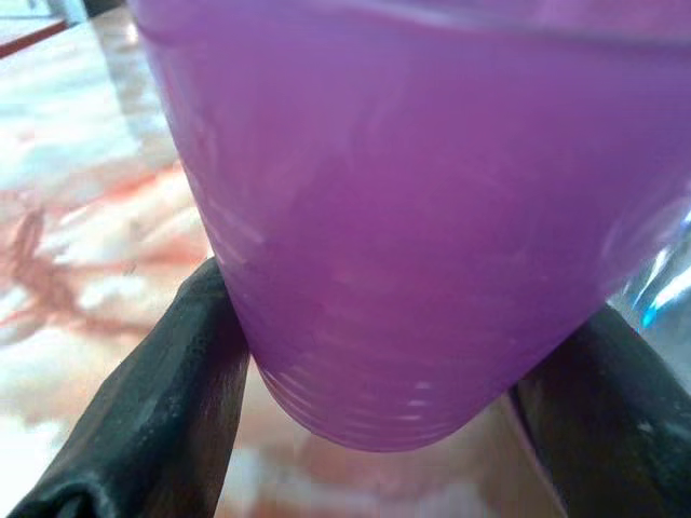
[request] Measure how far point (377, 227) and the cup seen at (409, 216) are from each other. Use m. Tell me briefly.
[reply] ~0.004 m
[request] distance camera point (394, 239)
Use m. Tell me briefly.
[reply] Close to 0.054 m.
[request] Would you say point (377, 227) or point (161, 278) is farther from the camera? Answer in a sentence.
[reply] Point (161, 278) is farther.
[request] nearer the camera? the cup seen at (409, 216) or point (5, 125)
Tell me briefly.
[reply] Going with the cup seen at (409, 216).
